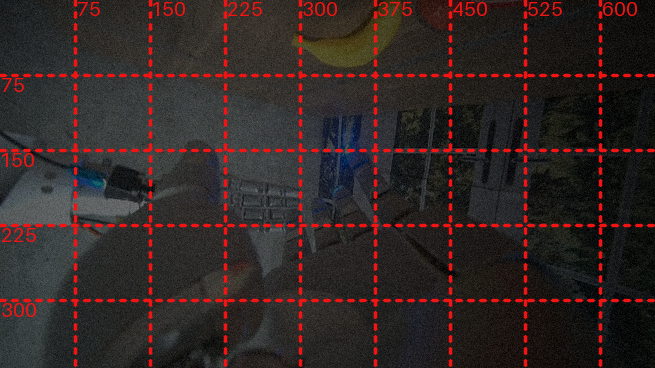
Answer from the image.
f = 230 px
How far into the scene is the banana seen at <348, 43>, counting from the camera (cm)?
~31.1 centimeters

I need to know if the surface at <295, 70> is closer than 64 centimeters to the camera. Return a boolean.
true

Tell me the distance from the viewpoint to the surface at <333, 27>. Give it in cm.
~30.4 centimeters

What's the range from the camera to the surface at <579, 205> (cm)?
~39.3 centimeters

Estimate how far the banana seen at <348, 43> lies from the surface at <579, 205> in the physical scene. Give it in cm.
~46.4 centimeters

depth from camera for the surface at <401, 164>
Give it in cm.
~67.4 centimeters

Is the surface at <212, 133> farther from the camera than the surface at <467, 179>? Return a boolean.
true

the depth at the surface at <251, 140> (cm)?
~81.8 centimeters

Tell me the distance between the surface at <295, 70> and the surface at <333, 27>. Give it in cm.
~18.8 centimeters

